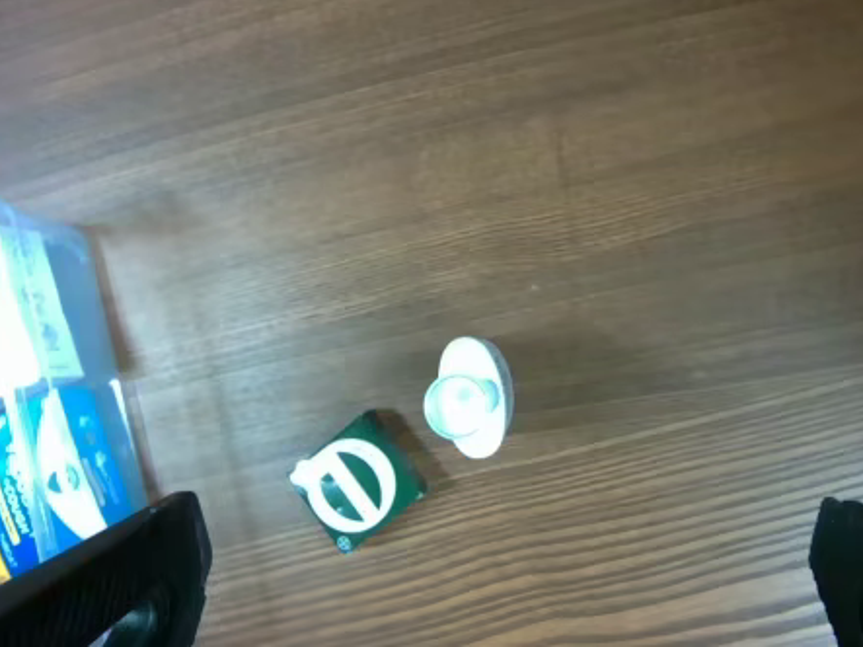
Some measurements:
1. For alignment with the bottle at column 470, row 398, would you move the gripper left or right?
Going by the photo, left.
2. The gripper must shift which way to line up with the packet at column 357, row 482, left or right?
Left, as far as I can tell.
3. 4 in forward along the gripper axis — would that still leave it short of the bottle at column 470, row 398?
Yep
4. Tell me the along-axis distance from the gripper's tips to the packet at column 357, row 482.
I'd say 0.230 m.
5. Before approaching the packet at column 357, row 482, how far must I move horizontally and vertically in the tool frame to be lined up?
To line the gripper up with the packet at column 357, row 482 in its own frame, it should move 0.104 m to the left and 0.193 m down.
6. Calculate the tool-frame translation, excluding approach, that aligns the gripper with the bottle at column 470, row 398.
Move the gripper 0.026 m to the left and 0.090 m down.
